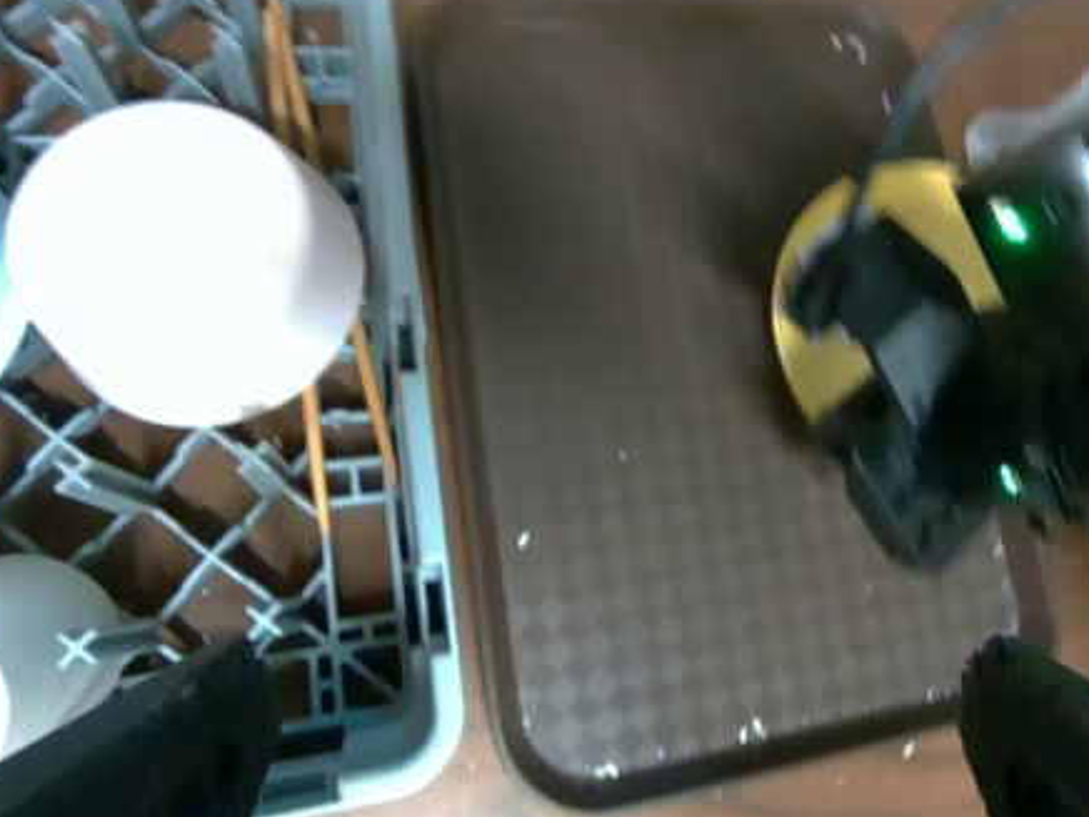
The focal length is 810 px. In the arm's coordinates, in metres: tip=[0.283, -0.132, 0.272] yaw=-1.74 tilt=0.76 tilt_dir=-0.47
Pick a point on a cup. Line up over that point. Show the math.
Cup: at (183, 233)
Spot straight below the gripper: (449, 638)
Offset right in the picture ≈ -0.096 m
Offset up in the picture ≈ 0.128 m
Picture right, in the arm's axes = (cos(yaw), sin(yaw)) = (cos(-1.74), sin(-1.74)) = (-0.168, -0.986)
Picture up, in the arm's axes = (-sin(yaw), cos(yaw)) = (0.986, -0.168)
Move = offset right × picture right + offset up × picture up = -0.096 × (-0.168, -0.986) + 0.128 × (0.986, -0.168) = (0.142, 0.073) m
Target = tip + move = (0.283, -0.132) + (0.142, 0.073) = (0.425, -0.059) m
Length of the move = √(0.142² + 0.073²) = 0.160 m
Lined up before moving (within 0.02 m)? 0.160 ≥ 0.02, so no
